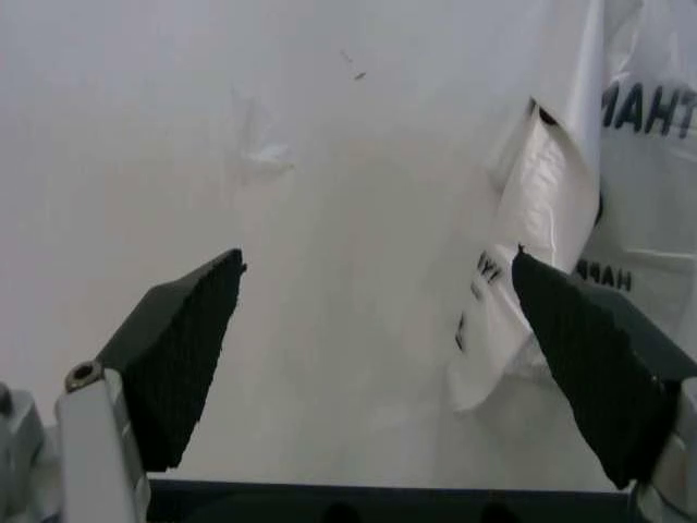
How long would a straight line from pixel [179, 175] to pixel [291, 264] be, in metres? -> 0.137 metres.
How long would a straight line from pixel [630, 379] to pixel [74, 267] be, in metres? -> 0.474 metres.
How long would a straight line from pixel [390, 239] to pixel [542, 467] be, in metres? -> 0.327 metres.
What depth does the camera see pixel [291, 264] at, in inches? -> 15.4 inches.
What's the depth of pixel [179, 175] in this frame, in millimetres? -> 367 millimetres.
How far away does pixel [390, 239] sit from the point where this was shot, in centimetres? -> 39.2 centimetres.
